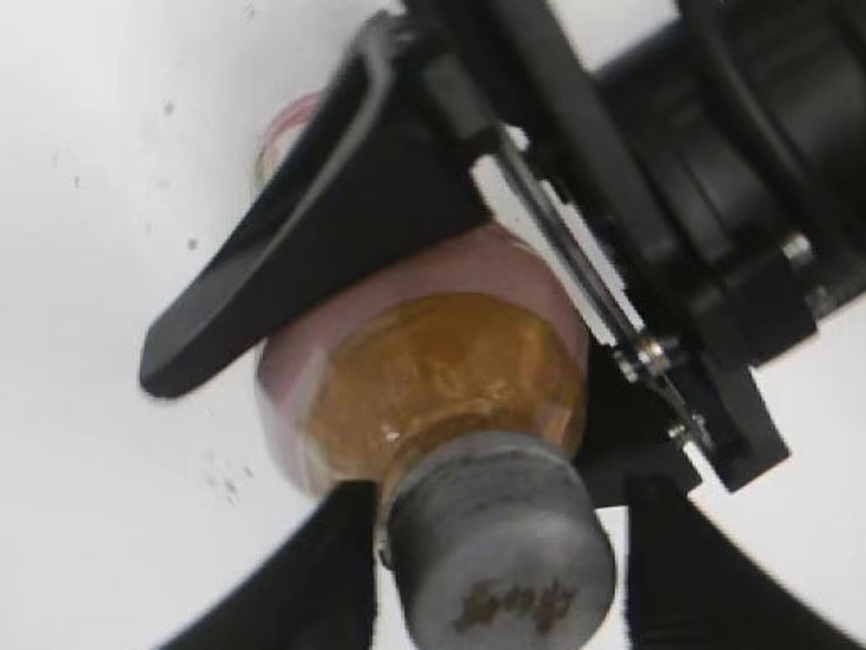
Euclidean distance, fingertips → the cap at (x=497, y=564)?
17 mm
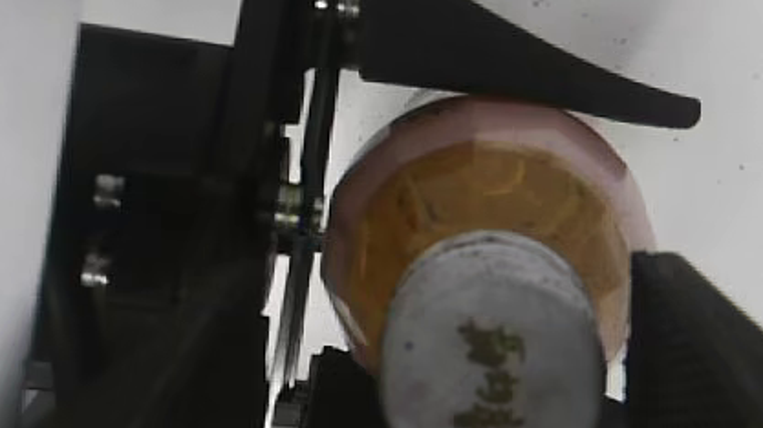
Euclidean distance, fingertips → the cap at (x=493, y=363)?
9 mm
